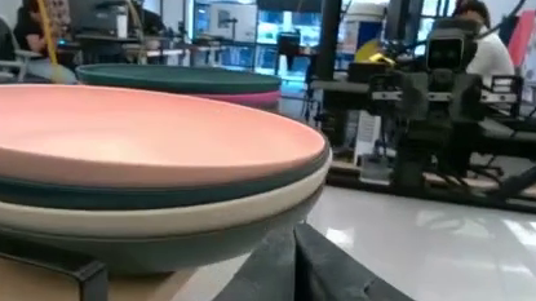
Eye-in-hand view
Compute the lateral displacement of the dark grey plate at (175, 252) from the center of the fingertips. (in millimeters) left by 38mm
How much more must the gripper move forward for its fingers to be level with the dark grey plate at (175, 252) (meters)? 0.031m
